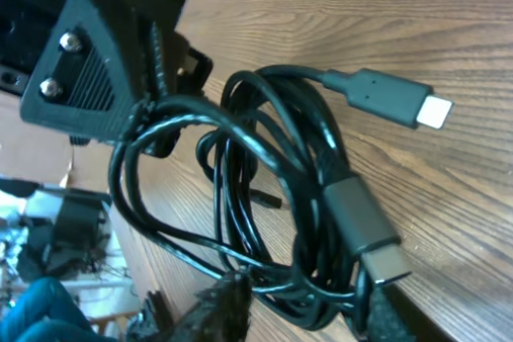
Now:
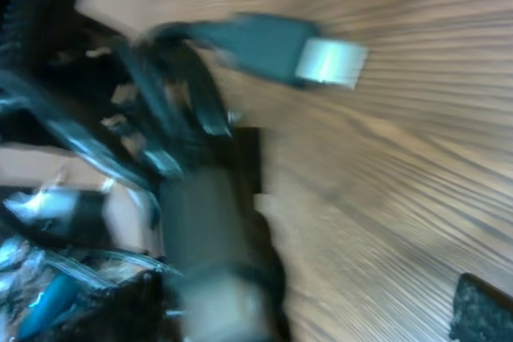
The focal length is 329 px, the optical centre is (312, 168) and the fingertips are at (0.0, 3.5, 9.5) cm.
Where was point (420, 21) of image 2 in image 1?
[444, 70]
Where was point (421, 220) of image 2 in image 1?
[436, 242]
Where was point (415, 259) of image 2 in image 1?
[428, 277]
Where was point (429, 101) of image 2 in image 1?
[449, 139]
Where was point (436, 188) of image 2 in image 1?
[452, 215]
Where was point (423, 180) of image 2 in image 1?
[440, 207]
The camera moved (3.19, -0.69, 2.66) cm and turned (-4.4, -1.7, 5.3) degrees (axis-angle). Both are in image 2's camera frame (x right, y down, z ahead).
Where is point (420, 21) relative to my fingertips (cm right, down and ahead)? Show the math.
Same point in image 1: (444, 70)
Lens distortion: small
Corrected for the turn = (444, 70) rotated by (4.4, 1.7, -5.3) degrees = (448, 28)
Shift in x = 448 - 420 = 28 px
Pixels from centre = 448 - 312 = 136 px
Depth = (focal length * move right - pixels from centre * move ahead) / shift = (329 * 3.19 - 136 * 2.66) / 28 = (1049.51 - 361.76) / 28 = 687.75 / 28 = 24.6 cm
Right of the camera = (x - centre x) * depth / focal length = (420 - 312) * 24.6 / 329 = 8.1 cm
Down from the camera = (y - centre y) * depth / focal length = (21 - 168) * 24.6 / 329 = -11.0 cm
Offset = (right, down, depth) - fingertips = (8.1, -11.0, 24.6) - (0.0, 3.5, 9.5) = (8.1, -14.5, 15.1) cm
If I closed now, would that point be between the fingertips? no
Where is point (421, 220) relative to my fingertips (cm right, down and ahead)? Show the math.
Same point in image 1: (436, 242)
Lens distortion: small
Corrected for the turn = (436, 242) rotated by (4.4, 1.7, -5.3) degrees = (451, 204)
Shift in x = 451 - 421 = 30 px
Pixels from centre = 451 - 312 = 139 px
Depth = (focal length * move right - pixels from centre * move ahead) / shift = (329 * 3.19 - 139 * 2.66) / 30 = (1049.51 - 369.74) / 30 = 679.77 / 30 = 22.7 cm
Right of the camera = (x - centre x) * depth / focal length = (421 - 312) * 22.7 / 329 = 7.5 cm
Down from the camera = (y - centre y) * depth / focal length = (220 - 168) * 22.7 / 329 = 3.6 cm
Offset = (right, down, depth) - fingertips = (7.5, 3.6, 22.7) - (0.0, 3.5, 9.5) = (7.5, 0.1, 13.2) cm
If I closed now, would that point be between the fingertips? no
